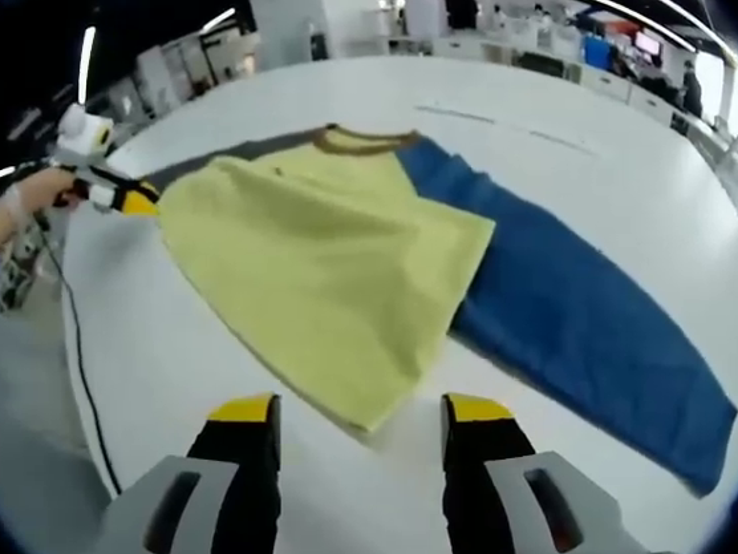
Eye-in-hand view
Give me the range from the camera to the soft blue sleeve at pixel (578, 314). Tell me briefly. I'd say 13.8 centimeters.
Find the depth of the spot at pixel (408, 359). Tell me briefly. The spot at pixel (408, 359) sits about 13.8 centimeters away.
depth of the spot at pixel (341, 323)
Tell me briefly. About 16.0 centimeters.
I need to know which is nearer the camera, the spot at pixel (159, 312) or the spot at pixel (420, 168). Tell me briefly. Closer: the spot at pixel (159, 312)
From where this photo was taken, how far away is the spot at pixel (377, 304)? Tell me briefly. The camera is 16.0 centimeters from the spot at pixel (377, 304).
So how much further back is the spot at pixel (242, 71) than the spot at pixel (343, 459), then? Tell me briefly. 381.1 centimeters more distance.
